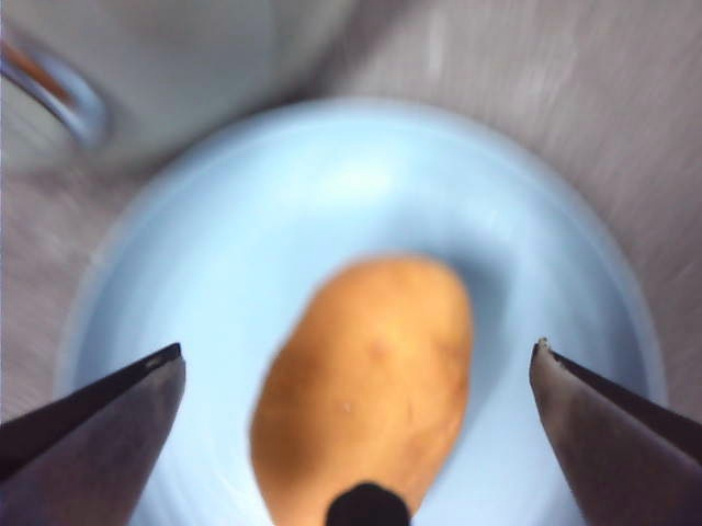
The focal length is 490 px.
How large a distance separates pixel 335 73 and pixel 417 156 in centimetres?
6.0

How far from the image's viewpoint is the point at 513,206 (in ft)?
0.602

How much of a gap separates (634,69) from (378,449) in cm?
18.0

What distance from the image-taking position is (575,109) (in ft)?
0.659

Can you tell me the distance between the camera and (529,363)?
0.582ft

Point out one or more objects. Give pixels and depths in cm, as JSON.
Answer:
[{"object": "potato", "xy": [368, 384], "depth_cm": 13.0}, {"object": "plate", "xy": [329, 197], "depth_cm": 19.8}]

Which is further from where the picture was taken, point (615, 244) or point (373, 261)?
point (615, 244)

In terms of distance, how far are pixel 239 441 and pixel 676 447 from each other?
150mm

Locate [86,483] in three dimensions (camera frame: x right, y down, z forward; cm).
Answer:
(-4.3, 3.5, 7.8)

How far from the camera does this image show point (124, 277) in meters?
0.191

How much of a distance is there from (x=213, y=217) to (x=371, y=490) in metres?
0.125

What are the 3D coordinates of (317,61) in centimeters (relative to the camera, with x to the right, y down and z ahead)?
(-1.9, -8.9, 22.0)

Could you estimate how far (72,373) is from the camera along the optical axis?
18.1 centimetres

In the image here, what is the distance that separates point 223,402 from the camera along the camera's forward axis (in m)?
0.190

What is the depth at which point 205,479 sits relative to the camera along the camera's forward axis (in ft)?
0.607

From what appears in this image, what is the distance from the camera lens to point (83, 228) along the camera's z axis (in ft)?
0.713

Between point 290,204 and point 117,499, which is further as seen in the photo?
point 290,204

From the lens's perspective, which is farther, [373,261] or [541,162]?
[541,162]
